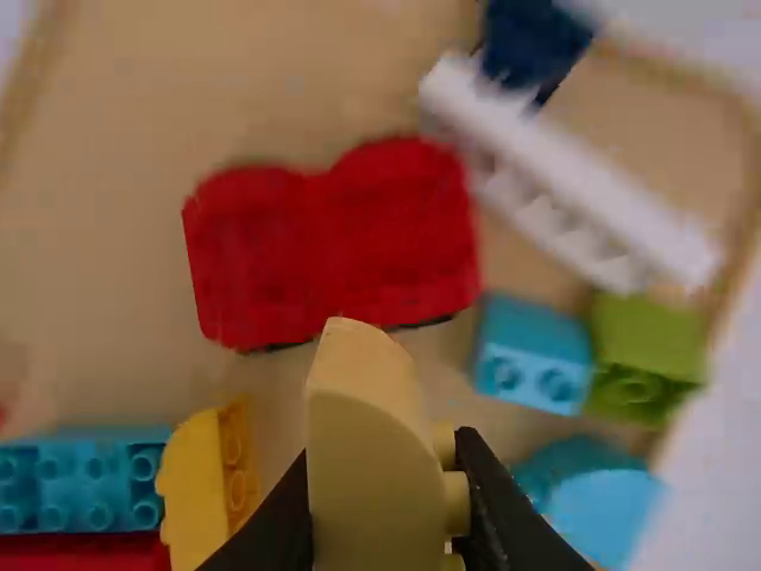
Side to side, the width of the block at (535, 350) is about 35 millimeters.
